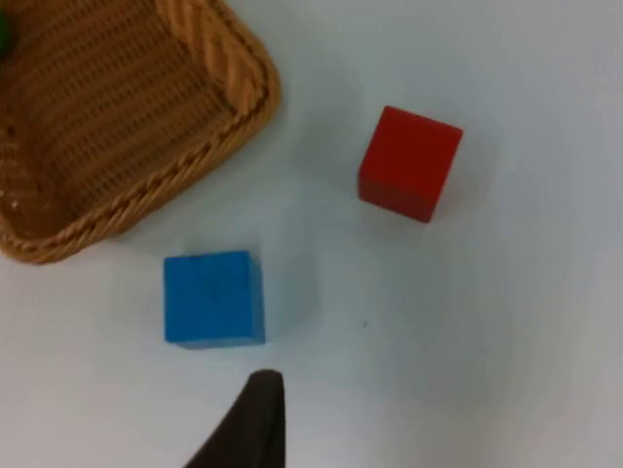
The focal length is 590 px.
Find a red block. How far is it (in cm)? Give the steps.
Location: (407, 161)
Edges: (390, 209), (424, 117)
Size in the image = sqrt((424 - 390)^2 + (209 - 117)^2) = 98 px
True size: about 6.1 cm
Depth = focal length * true size / size in the image = 590 * 6.1 / 98 = 36.7 cm
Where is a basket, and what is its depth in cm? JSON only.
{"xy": [128, 97], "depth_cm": 41.2}
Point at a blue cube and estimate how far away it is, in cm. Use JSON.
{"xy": [212, 292], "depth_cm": 33.4}
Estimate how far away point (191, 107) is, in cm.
40.8
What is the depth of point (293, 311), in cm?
38.0
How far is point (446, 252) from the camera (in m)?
0.384
